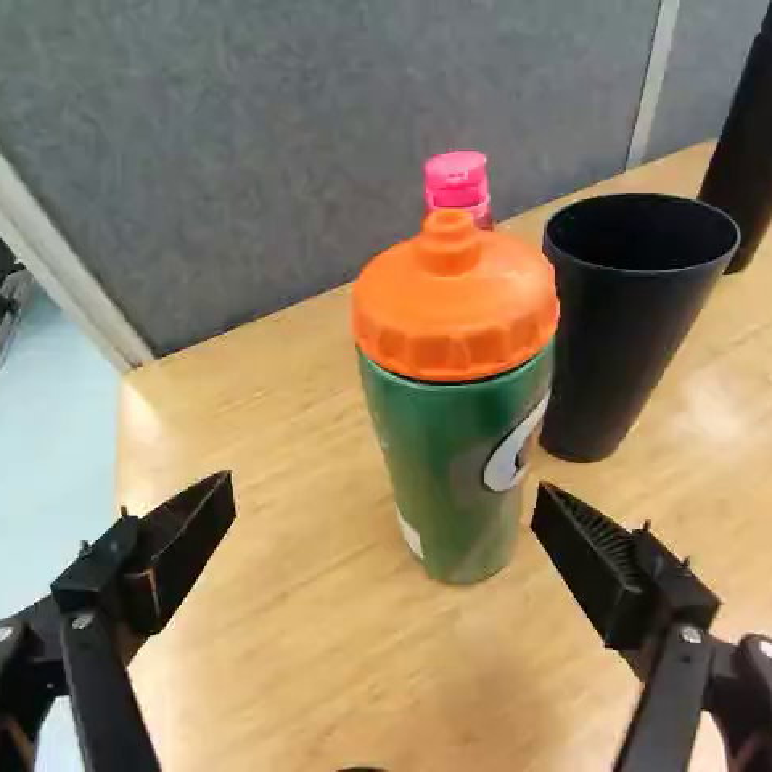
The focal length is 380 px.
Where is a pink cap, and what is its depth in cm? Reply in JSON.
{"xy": [457, 180], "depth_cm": 28.6}
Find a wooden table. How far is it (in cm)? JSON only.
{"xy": [288, 644], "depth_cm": 24.3}
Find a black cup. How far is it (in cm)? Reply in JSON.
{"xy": [626, 322], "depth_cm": 19.2}
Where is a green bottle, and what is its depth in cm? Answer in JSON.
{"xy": [454, 459], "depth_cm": 14.0}
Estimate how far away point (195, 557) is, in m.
0.146
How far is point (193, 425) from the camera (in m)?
0.393
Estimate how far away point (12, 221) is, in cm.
34.5
